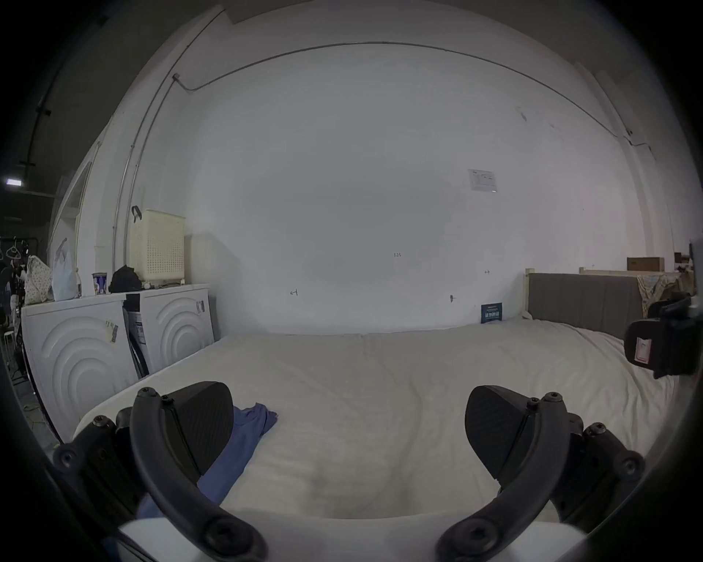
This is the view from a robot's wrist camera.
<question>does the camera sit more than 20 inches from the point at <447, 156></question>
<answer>yes</answer>
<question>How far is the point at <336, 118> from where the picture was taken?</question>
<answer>46.7 inches or so.</answer>
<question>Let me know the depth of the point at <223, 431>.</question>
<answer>Approximately 2.5 inches.</answer>
